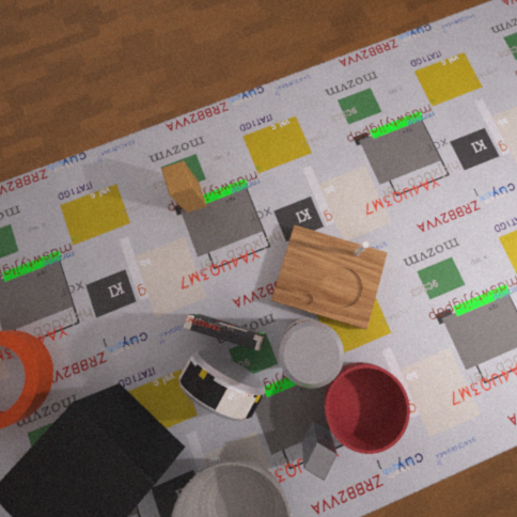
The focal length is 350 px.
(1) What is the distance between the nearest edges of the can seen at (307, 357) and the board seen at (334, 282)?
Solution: Roughly 0.7 centimetres.
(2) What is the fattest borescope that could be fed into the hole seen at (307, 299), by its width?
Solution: Roughly 1.3 centimetres.
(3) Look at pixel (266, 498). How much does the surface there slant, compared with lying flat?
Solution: Roughly 35°.
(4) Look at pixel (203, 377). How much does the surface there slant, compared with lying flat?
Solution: Roughly 22°.
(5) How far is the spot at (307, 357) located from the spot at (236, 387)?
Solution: Roughly 8.9 centimetres.
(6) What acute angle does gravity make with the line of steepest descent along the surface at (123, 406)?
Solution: Roughly 0°.
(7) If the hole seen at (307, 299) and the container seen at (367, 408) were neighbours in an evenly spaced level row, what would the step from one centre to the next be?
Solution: Roughly 12.7 centimetres.
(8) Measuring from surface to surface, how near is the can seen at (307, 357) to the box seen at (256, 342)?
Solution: Roughly 2.1 centimetres.
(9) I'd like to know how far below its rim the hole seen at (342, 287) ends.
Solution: Roughly 0.4 centimetres.
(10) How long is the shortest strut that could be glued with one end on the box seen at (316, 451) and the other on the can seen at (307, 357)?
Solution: Roughly 6.2 centimetres.
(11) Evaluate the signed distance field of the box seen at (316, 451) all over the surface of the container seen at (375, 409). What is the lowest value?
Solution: Roughly 0.6 centimetres.
